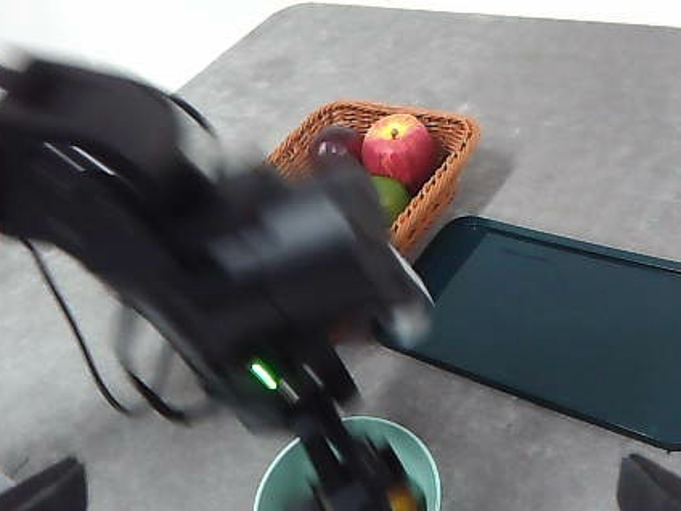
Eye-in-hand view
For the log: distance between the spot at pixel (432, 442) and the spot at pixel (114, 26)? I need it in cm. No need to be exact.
Close to 123 cm.
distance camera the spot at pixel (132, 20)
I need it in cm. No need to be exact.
Approximately 142 cm.
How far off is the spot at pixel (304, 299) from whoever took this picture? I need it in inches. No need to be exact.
It's 12 in away.
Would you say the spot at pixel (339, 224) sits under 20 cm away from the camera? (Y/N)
N.
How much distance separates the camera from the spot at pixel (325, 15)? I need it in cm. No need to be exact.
109 cm or so.
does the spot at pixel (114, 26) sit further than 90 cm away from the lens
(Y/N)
Y.
